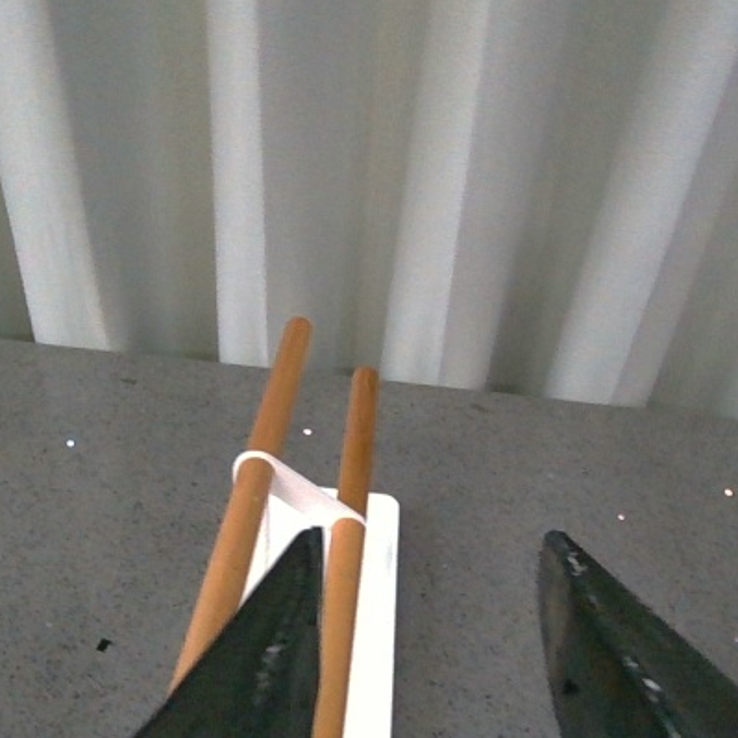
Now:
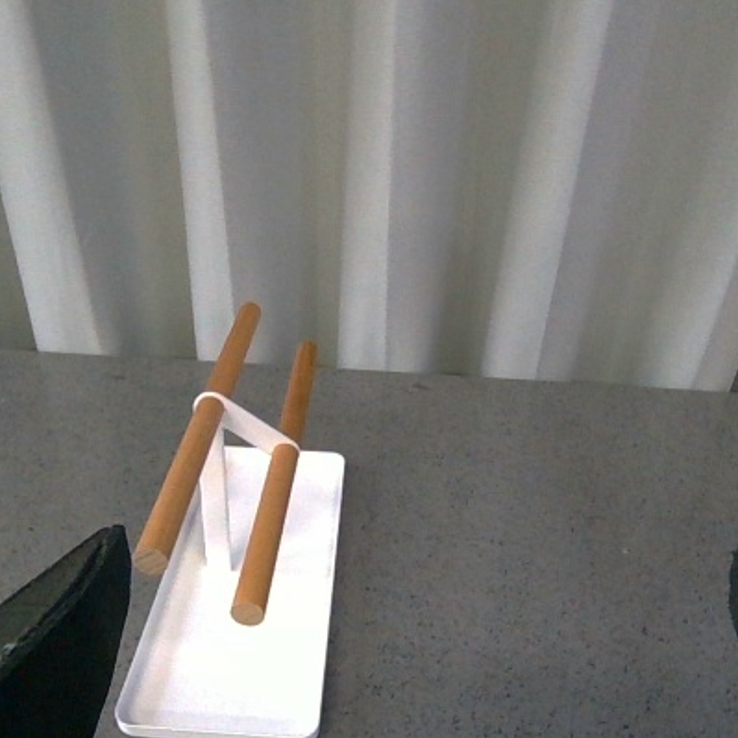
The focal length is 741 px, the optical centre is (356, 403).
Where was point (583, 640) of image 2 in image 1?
out of view
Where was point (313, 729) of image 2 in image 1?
out of view
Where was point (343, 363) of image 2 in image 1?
[389, 374]
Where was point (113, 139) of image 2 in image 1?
[133, 100]
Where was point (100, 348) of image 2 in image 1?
[108, 342]
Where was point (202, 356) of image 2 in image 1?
[226, 358]
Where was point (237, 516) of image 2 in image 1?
hidden
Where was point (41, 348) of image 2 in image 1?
[39, 339]
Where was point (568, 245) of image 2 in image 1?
[670, 254]
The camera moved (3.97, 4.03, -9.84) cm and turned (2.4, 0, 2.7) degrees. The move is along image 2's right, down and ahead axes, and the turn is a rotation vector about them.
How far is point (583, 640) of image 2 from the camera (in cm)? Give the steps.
Match in image 1: out of view, so can't triangulate
Estimated depth ~ 44.7 cm
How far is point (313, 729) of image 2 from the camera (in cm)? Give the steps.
Match in image 1: out of view, so can't triangulate
Estimated depth ~ 38.0 cm
